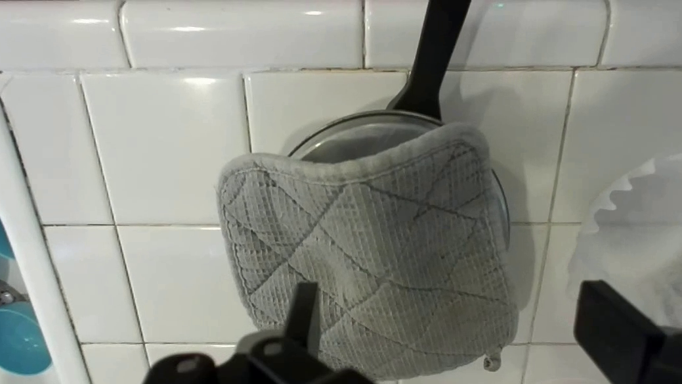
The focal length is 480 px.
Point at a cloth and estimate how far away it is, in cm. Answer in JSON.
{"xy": [376, 225], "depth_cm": 23.6}
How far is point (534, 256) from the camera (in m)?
0.373
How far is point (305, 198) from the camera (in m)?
0.239
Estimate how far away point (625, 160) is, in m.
0.342
